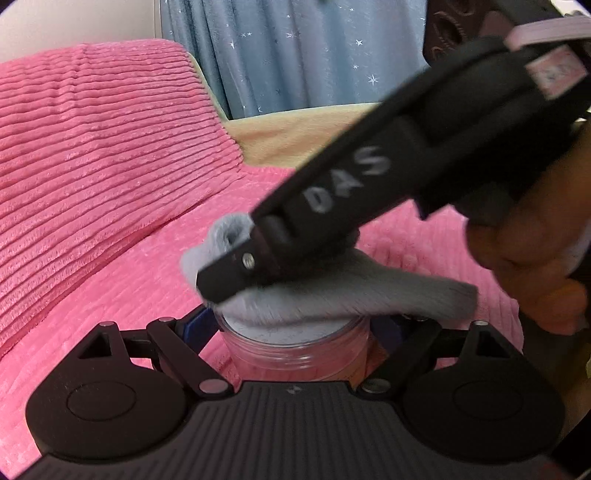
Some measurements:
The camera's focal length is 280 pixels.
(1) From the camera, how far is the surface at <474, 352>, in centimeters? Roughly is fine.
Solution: About 7 centimeters from the camera.
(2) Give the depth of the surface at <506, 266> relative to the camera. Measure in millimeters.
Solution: I'd say 79 millimeters.
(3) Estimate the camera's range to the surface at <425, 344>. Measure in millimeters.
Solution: About 79 millimeters from the camera.
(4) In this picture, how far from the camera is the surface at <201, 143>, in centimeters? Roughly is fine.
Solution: 59 centimeters, roughly.
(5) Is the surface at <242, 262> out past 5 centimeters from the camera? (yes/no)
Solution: Yes.
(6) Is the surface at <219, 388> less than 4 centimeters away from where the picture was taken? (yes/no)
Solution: No.
